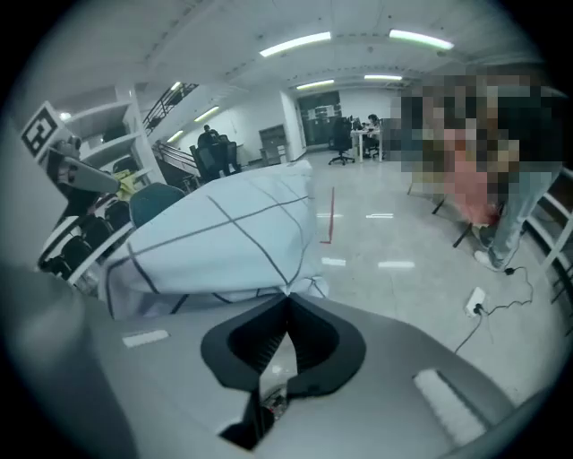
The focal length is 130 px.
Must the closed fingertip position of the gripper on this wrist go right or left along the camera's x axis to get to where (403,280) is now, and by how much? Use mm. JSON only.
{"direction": "right", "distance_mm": 735}

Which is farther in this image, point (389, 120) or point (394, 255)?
point (389, 120)

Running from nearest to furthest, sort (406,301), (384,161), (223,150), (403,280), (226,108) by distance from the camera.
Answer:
(406,301) → (403,280) → (223,150) → (384,161) → (226,108)

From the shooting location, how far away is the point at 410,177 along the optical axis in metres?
1.77

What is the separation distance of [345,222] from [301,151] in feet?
14.92

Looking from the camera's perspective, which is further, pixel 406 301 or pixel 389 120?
pixel 389 120

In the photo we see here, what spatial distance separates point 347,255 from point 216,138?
188.9 centimetres

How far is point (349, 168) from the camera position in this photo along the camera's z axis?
8.498 ft

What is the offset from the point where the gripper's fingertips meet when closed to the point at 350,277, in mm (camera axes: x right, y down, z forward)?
(407, 272, 698)

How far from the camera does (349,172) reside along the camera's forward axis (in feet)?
7.85

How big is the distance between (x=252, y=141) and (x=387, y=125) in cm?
398.5

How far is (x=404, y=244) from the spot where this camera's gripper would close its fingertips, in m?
1.20

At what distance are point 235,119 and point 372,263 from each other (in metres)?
5.25

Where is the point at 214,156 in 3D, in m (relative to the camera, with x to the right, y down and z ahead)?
(-0.924, -0.880, 1.434)

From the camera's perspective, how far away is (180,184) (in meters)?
3.48

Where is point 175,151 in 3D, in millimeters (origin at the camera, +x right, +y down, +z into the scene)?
(-4331, -2869, 3815)

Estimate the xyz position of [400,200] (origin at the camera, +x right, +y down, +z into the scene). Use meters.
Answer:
(1.341, -0.326, 1.335)

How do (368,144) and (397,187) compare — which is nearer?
(397,187)

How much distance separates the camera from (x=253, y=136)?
12.637ft

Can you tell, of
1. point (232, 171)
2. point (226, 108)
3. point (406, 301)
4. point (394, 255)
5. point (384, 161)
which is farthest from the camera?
point (226, 108)

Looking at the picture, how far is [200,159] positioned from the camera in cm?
133.7

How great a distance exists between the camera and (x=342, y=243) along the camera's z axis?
1.05m

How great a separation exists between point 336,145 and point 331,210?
2339mm

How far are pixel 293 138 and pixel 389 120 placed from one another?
287.2 centimetres

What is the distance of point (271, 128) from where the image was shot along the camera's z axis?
3.59m

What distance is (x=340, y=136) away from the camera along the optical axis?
275.2 cm

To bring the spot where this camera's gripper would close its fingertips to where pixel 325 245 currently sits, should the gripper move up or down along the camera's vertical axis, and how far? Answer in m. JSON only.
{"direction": "down", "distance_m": 0.093}
